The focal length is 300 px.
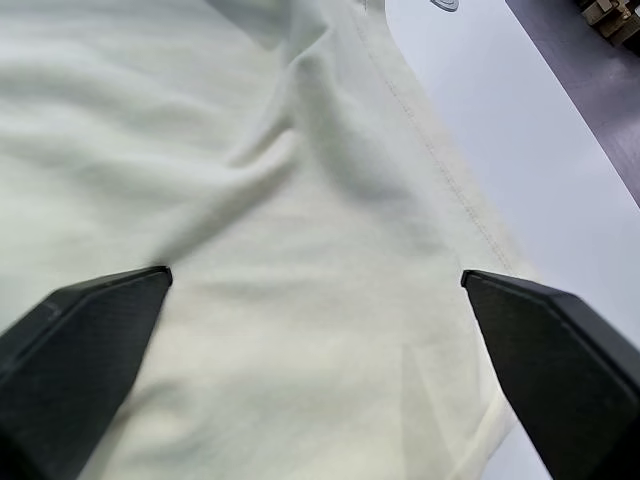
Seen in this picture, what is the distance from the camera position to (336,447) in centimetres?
9.9

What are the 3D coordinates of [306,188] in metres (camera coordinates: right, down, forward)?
(-0.006, -0.029, 0.130)

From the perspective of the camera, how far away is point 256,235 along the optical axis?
0.113 m

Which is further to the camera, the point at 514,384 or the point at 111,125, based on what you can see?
the point at 111,125

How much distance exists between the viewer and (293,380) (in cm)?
9.9

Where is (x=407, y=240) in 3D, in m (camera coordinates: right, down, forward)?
(0.040, -0.007, 0.140)

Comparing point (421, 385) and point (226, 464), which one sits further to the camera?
point (421, 385)

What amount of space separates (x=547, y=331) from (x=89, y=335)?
3.83 inches

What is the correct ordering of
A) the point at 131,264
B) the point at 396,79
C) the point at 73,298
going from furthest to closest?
the point at 396,79 > the point at 131,264 > the point at 73,298

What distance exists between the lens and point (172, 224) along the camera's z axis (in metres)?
0.101

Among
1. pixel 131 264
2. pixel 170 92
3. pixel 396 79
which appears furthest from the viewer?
pixel 396 79

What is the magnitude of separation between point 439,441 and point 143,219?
13.3 cm

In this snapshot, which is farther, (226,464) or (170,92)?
(170,92)

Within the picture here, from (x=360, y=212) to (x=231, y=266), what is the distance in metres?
0.062

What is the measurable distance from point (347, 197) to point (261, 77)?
7.3cm

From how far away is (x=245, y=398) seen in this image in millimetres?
92

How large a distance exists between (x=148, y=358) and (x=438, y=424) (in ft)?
0.345

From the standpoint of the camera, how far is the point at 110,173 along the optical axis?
10.1cm

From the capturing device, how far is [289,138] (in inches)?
5.34

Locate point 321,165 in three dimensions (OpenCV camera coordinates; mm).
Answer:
(0, -41, 137)

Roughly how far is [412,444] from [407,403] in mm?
13

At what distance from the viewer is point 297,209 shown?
0.124 meters

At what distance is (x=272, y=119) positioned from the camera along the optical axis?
0.137m
